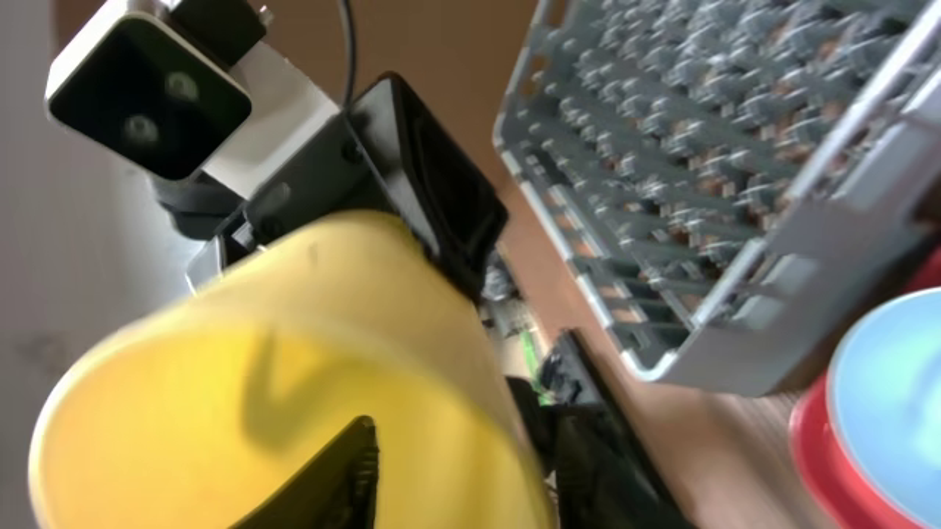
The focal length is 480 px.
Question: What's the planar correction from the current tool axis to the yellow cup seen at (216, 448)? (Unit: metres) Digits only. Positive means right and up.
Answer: [-0.057, -0.013]

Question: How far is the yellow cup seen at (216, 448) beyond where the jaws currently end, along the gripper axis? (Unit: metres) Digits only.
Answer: 0.009

